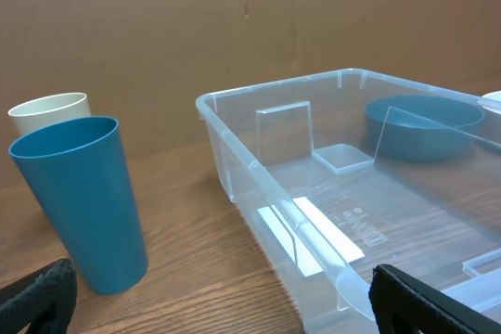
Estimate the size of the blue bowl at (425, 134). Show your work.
True size ≈ 14.5 cm
Edge pixels: (366, 128), (478, 128)
Apparent size = 478 - 366 = 112 px
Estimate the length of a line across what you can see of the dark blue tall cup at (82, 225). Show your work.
True size ≈ 17.7 cm
Edge pixels: (60, 123), (97, 292)
Apparent size = √((97 - 60)² + (292 - 123)²) = 173 px
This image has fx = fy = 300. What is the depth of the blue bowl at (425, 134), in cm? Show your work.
Distance from the camera = focal length × true size / apparent size = 300 × 14.5 / 112 = 38.8 cm
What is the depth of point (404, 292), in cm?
7.8
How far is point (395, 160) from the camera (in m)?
0.42
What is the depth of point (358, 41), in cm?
66.6
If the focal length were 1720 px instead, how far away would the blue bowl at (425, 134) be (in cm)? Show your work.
Distance from the camera = focal length × true size / apparent size = 1720 × 14.5 / 112 = 222.7 cm
